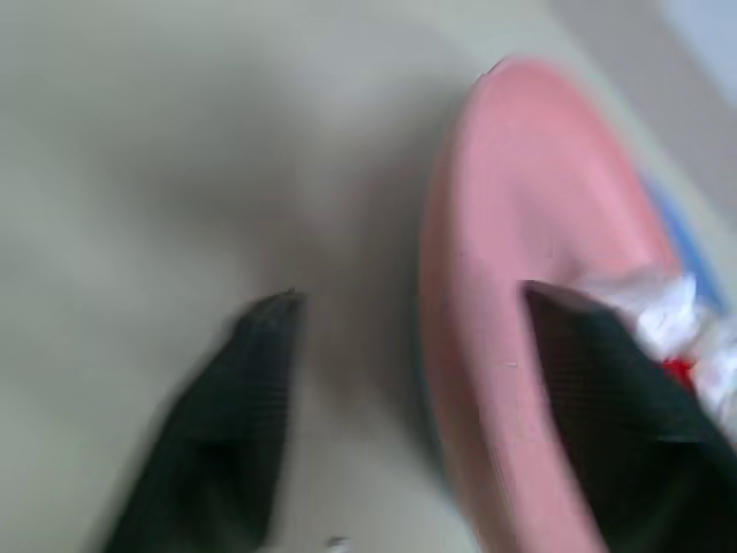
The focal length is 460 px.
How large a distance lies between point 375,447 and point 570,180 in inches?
6.16

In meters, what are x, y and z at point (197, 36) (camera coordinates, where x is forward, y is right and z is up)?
(0.146, -0.054, 0.078)

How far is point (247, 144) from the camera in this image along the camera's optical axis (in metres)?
0.14

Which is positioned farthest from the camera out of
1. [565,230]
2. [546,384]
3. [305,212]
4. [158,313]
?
[565,230]

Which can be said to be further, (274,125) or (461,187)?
(274,125)

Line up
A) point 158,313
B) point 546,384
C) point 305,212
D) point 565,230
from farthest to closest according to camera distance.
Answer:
point 565,230 > point 305,212 > point 158,313 > point 546,384

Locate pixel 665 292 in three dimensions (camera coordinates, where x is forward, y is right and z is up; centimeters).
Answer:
(16.8, 11.3, -0.6)

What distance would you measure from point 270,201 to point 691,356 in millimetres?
179

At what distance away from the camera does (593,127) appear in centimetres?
21.9

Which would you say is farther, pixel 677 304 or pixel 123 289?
pixel 677 304

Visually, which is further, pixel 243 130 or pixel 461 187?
pixel 243 130

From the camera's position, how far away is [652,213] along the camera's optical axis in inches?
9.41

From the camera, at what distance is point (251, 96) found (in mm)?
150

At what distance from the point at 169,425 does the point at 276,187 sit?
0.10 m

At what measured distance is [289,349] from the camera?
0.09 m

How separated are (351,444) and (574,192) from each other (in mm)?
160

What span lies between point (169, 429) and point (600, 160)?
0.23m

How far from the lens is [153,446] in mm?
61

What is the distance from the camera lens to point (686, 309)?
17.2cm

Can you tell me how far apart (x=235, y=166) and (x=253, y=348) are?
0.08 meters

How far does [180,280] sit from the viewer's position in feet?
0.38

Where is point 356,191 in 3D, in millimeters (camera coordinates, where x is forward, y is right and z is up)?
(160, -2, 30)

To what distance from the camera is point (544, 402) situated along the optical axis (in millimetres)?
84
